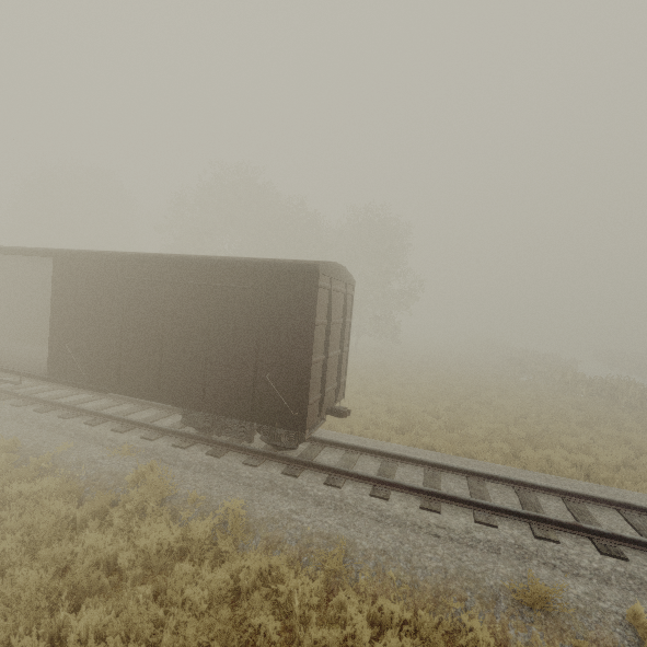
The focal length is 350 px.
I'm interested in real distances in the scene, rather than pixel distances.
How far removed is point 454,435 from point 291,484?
732 centimetres

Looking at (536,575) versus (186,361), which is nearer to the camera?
(536,575)

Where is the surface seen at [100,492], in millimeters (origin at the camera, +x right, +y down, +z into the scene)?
(-4560, 3442, 7202)

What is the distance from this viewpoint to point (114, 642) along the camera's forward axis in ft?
14.2

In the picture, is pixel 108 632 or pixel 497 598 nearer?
pixel 108 632

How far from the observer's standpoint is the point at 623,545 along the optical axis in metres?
6.41

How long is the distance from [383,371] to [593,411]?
12019 millimetres

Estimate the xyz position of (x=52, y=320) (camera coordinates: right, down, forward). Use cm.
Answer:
(-767, -10, 995)

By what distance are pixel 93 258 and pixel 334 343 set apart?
6716 millimetres

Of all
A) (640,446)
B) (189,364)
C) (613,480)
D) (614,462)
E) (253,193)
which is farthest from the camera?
(253,193)

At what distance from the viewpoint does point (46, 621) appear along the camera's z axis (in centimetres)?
437

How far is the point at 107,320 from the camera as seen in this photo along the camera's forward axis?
367 inches

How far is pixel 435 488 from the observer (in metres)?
7.93

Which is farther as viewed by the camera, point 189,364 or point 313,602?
point 189,364

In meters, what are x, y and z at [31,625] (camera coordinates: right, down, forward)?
(-3.62, 3.74, 4.38)

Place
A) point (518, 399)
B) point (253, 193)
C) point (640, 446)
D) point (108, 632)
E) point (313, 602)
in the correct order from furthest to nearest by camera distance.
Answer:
point (253, 193) > point (518, 399) > point (640, 446) > point (313, 602) > point (108, 632)

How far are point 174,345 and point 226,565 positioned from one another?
197 inches

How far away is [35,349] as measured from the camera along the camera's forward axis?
44.9 ft

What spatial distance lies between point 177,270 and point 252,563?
6.41 metres

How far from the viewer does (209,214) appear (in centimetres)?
3204
